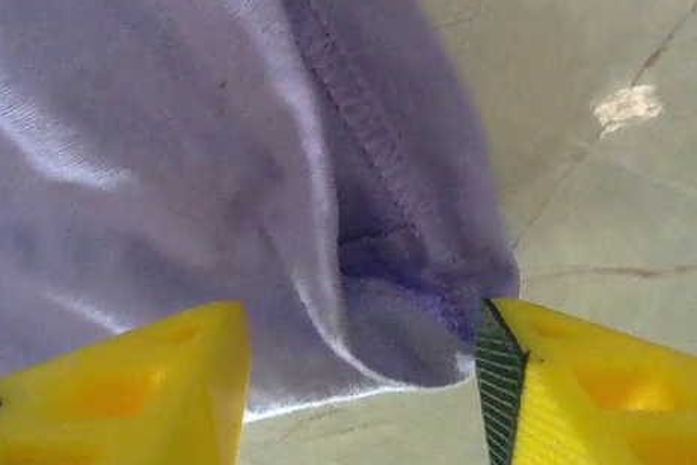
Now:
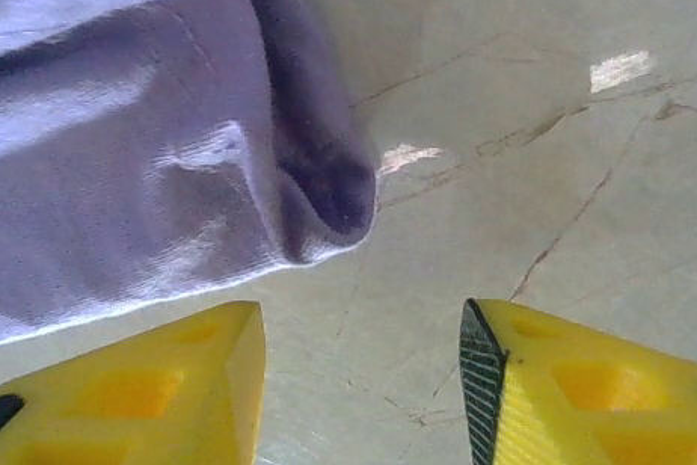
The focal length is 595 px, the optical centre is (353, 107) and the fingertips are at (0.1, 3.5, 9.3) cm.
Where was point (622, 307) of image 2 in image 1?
out of view
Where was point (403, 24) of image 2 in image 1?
out of view
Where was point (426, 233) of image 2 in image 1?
[531, 26]
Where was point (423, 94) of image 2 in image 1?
out of view
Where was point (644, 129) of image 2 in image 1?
out of view
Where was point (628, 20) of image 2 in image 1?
out of view
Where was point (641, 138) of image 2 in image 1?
out of view
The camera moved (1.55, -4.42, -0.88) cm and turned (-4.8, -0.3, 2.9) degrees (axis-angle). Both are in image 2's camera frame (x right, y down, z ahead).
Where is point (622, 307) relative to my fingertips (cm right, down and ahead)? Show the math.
In image 1: out of view, so can't triangulate
Depth by eye: about 10.6 cm
Right of the camera = (x - centre x) * depth / focal length = (622 - 353) * 10.6 / 595 = 4.8 cm
Down from the camera = (y - centre y) * depth / focal length = (307 - 107) * 10.6 / 595 = 3.6 cm
From the fingertips = (right, down, depth) - fingertips = (4.8, 3.6, 10.6) - (0.1, 3.5, 9.3) = (4.7, 0.1, 1.3) cm
Is that point where the fingertips would close? maybe
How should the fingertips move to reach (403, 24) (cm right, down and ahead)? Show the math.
In image 1: out of view, so can't triangulate
Depth by eye: about 8.6 cm
Right of the camera = (x - centre x) * depth / focal length = (403 - 353) * 8.6 / 595 = 0.7 cm
Down from the camera = (y - centre y) * depth / focal length = (24 - 107) * 8.6 / 595 = -1.2 cm
From the fingertips = (right, down, depth) - fingertips = (0.7, -1.2, 8.6) - (0.1, 3.5, 9.3) = (0.6, -4.7, -0.7) cm
Is that point where the fingertips would close? no
